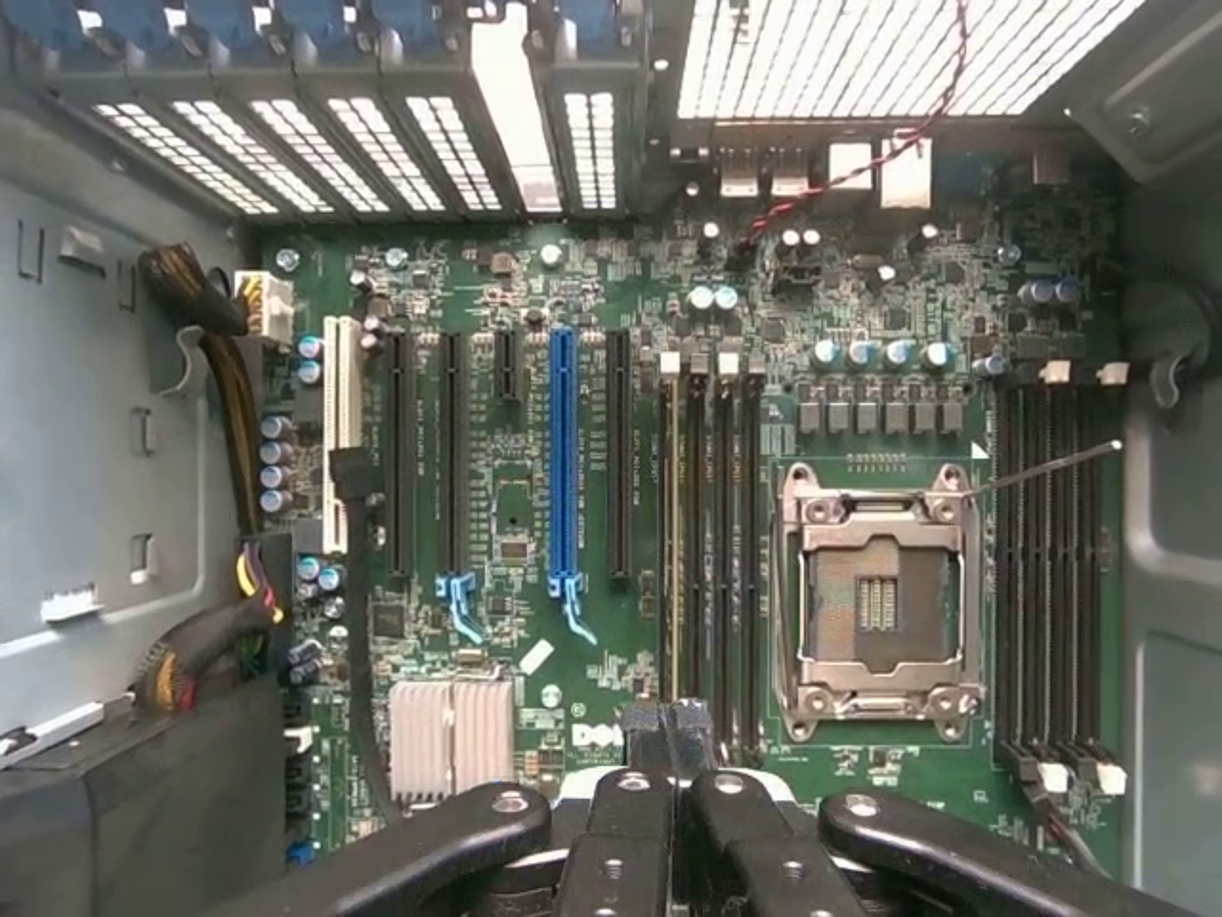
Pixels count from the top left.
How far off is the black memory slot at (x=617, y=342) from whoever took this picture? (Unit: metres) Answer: 0.276
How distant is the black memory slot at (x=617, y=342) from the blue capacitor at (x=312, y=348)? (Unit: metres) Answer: 0.113
